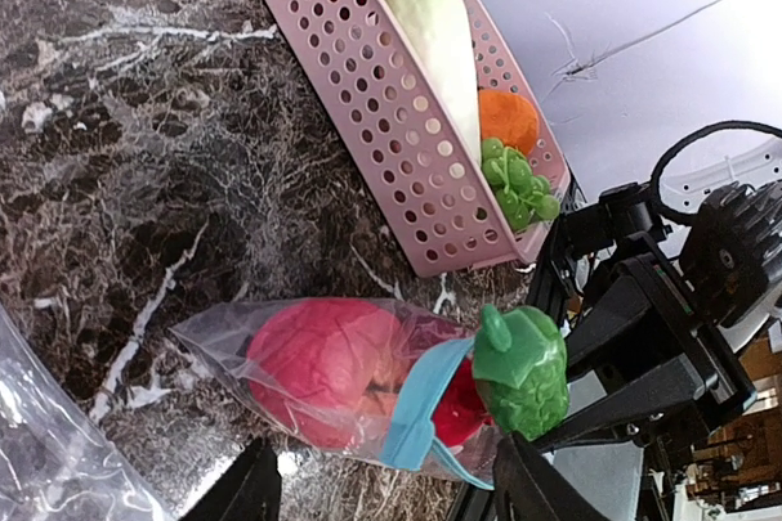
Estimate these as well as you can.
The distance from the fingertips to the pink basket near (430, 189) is 19 centimeters.
